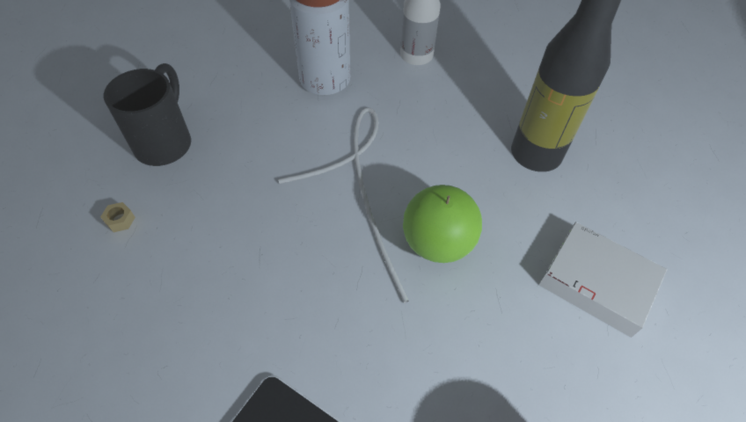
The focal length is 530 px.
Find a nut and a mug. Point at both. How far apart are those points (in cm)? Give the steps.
Nut: at (115, 212), depth ≈ 54.4 cm
Mug: at (152, 125), depth ≈ 53.7 cm
Gap in the image plane ≈ 9.8 cm
Depth gap = 54.4 - 53.7 = 0.7 cm
Distance = √(gap in the image plane² + depth gap²) = √(9.8² + 0.7²) = 9.8 cm
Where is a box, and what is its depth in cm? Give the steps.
Pixel: (604, 280)
Edge pixels: (587, 312), (623, 247)
Apparent size = √((623 - 587)² + (312 - 247)²) = 74 px
Actual size ≈ 7.4 cm
Distance = focal length · actual size / apparent size = 530 · 7.4 / 74 = 53.0 cm
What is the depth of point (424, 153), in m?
0.604
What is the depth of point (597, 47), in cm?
46.1
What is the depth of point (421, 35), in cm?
65.0
